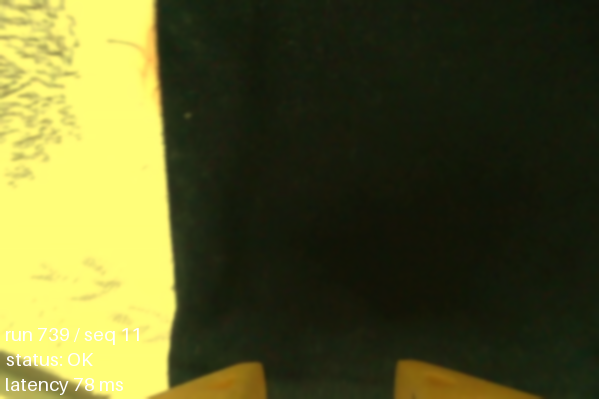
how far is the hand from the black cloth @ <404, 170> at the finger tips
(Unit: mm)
56 mm
